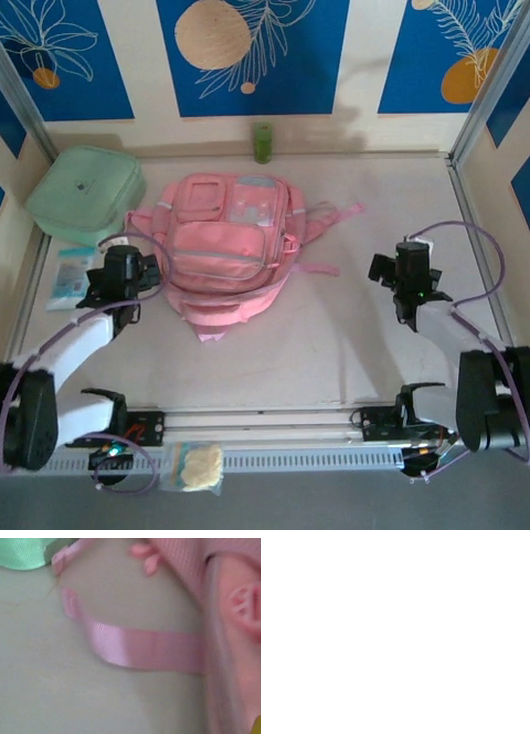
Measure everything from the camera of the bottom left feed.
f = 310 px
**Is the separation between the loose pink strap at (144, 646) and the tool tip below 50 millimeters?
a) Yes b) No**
b) No

